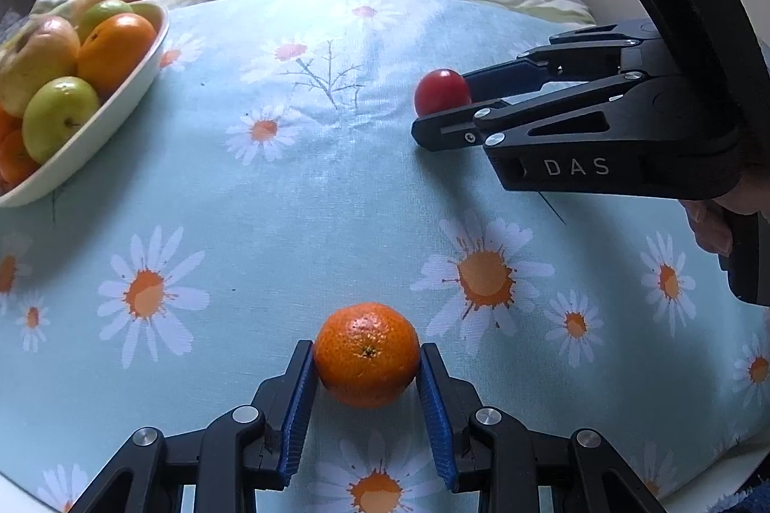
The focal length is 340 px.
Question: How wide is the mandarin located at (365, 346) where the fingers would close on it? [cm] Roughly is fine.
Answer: 3

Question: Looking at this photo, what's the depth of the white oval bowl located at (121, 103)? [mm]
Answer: 136

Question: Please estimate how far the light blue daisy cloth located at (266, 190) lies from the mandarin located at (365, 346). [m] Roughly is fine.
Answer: 0.09

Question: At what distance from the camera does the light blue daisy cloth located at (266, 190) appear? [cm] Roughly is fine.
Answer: 15

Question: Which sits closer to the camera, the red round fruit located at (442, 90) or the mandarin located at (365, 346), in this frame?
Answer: mandarin

